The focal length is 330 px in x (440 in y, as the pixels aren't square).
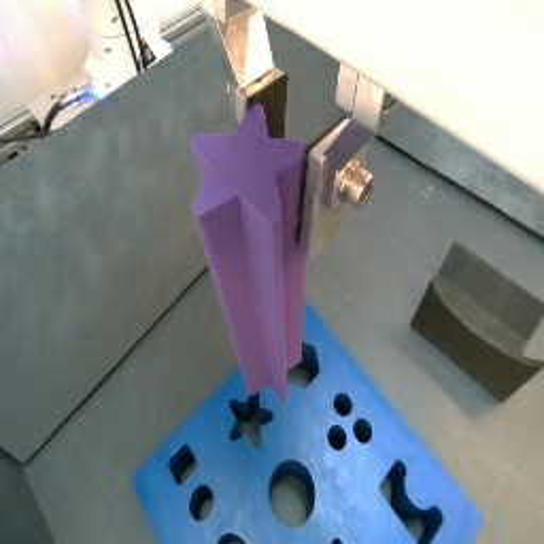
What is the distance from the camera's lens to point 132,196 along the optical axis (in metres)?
0.418

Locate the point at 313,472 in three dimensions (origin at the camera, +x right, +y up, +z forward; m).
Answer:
(0.045, -0.140, 0.311)

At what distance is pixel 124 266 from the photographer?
415 millimetres

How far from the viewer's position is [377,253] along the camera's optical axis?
48.9 centimetres

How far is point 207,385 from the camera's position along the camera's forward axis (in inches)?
15.91

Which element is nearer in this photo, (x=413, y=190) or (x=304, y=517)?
(x=304, y=517)

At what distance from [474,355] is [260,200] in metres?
0.368

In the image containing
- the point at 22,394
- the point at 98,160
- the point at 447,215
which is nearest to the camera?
the point at 22,394

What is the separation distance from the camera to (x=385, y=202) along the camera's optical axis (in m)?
0.534

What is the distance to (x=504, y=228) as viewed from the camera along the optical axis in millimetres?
504

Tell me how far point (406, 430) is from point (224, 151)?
11.56 inches

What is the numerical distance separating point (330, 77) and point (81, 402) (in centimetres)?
54.8

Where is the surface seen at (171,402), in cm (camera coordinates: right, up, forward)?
(-11.3, -11.5, 39.6)

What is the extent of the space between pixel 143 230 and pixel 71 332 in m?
0.123

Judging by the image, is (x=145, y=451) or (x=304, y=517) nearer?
(x=304, y=517)

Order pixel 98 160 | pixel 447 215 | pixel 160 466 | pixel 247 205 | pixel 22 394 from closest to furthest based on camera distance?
pixel 247 205, pixel 160 466, pixel 22 394, pixel 98 160, pixel 447 215

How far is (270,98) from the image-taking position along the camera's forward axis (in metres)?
0.136

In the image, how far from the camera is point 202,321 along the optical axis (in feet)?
1.460

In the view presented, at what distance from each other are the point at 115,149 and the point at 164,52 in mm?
240

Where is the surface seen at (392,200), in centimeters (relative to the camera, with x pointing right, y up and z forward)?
(20.5, 8.9, 53.7)

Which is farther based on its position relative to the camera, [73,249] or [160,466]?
[73,249]

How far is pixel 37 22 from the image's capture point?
68.0 centimetres

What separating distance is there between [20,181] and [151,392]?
226 mm
